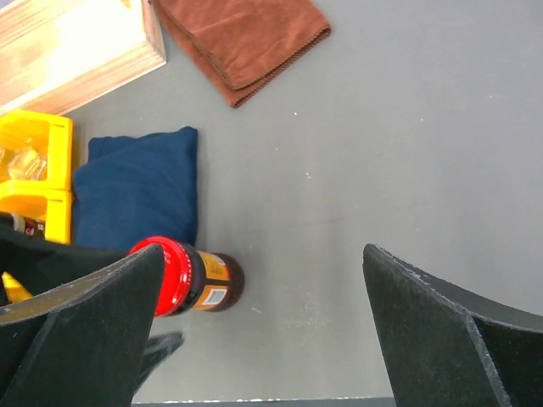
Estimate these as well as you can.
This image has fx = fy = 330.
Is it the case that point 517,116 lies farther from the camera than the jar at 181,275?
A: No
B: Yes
B: Yes
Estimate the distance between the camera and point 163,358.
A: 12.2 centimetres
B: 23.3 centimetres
B: 23.3 centimetres
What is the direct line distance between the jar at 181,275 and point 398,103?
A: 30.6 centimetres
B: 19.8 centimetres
A: 30.6 centimetres
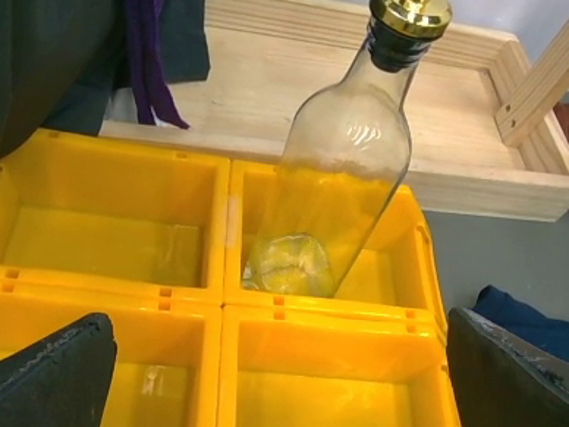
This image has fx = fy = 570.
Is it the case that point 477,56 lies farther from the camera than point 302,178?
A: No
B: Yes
B: Yes
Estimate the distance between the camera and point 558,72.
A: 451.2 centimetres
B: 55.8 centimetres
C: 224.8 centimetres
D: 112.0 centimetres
B: 55.8 centimetres
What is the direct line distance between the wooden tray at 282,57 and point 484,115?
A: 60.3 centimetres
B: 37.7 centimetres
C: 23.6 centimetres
C: 23.6 centimetres
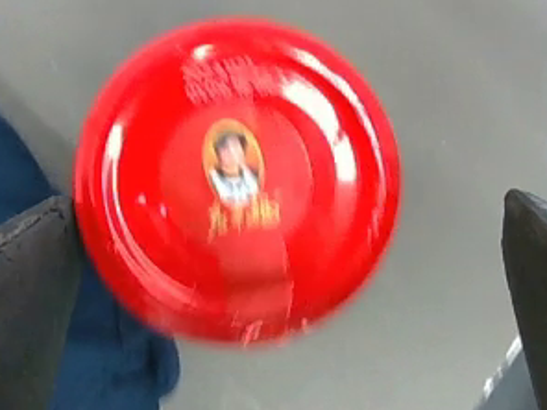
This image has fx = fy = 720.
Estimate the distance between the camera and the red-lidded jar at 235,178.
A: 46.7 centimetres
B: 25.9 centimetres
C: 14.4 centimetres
C: 14.4 centimetres
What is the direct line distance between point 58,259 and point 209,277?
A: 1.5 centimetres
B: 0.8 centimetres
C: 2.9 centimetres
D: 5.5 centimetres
C: 2.9 centimetres
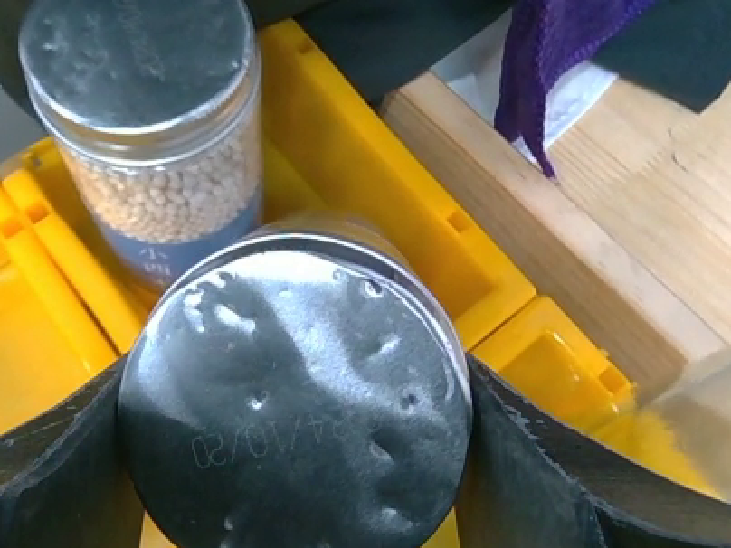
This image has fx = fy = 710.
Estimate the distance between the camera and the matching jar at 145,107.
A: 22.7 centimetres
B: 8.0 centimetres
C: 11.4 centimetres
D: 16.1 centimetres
D: 16.1 centimetres
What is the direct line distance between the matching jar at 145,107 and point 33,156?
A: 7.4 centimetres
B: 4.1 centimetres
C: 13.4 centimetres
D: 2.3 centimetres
C: 13.4 centimetres
